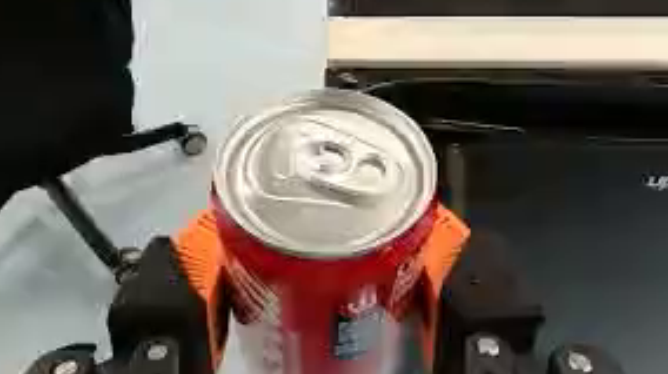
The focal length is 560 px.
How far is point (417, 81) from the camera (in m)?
0.336
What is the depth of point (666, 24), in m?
0.372
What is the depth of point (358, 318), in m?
0.147
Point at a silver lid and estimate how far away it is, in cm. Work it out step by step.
Position in the image: (330, 172)
Endpoints: (232, 218), (421, 133)
Apparent span = √((421 − 232)² + (218 − 133)²) = 207 px
Actual span ≈ 5.6 cm
Distance = focal length × actual span ÷ apparent span = 560 × 5.6 ÷ 207 = 15.1 cm
